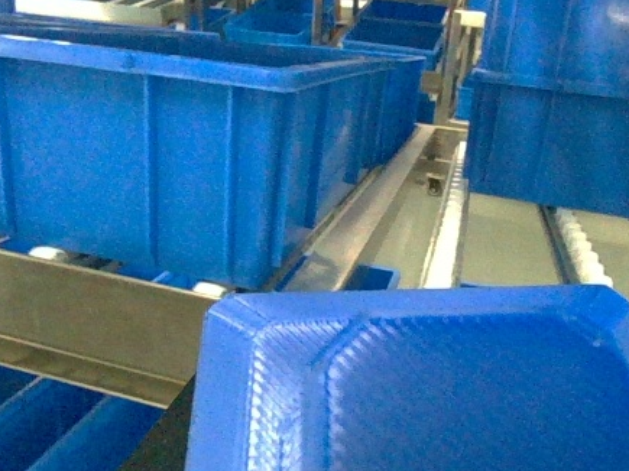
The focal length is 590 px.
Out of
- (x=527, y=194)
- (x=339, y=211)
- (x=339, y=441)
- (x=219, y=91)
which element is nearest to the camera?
(x=339, y=441)

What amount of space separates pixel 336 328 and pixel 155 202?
400 mm

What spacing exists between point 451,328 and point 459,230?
607 mm

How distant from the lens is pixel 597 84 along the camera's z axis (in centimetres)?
70.8

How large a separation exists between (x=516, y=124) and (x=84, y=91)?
545mm

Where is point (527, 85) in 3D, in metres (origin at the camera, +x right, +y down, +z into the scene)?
(0.271, -0.192, 0.729)

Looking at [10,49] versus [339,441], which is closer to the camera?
[339,441]

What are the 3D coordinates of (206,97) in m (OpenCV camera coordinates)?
(-0.076, -0.097, 0.413)

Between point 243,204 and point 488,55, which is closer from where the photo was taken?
point 243,204

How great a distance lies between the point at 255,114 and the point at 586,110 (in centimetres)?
50.6

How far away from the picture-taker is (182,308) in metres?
0.407

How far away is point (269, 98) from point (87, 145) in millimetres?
152

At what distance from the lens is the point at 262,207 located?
1.425 feet

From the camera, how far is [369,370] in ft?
0.223

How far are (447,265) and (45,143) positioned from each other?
1.235ft

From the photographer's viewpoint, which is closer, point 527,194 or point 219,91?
point 219,91

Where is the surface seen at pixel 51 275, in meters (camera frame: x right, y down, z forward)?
(-0.190, 0.029, 0.433)

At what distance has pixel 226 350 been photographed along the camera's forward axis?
0.253ft

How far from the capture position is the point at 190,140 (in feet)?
1.402

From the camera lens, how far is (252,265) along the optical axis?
449 millimetres

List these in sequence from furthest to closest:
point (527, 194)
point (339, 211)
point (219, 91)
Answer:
point (527, 194) > point (339, 211) > point (219, 91)

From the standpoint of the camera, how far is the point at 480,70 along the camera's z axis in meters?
0.749

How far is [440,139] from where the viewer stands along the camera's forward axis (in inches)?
42.85
